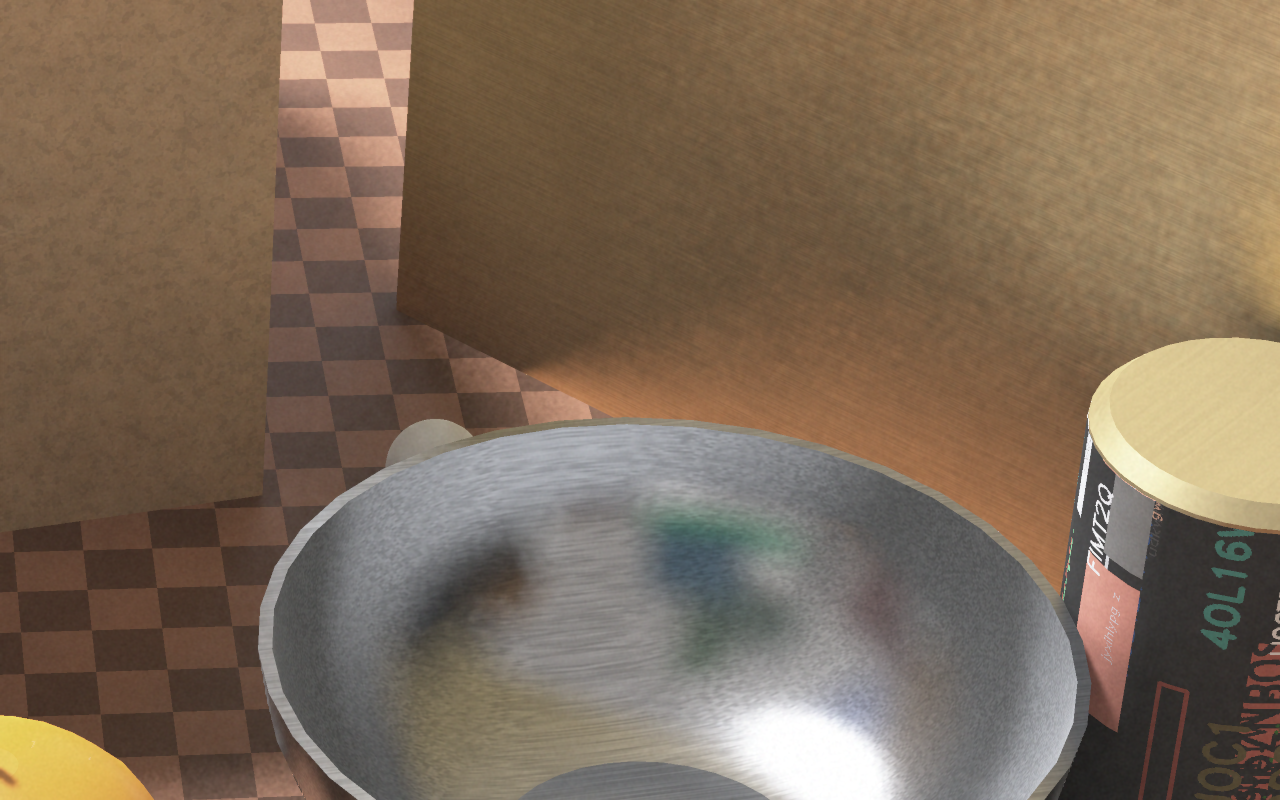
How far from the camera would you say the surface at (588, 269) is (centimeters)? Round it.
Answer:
119 centimetres
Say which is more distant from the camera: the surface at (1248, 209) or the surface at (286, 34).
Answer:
the surface at (286, 34)
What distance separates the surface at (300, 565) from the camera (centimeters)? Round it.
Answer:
104 centimetres
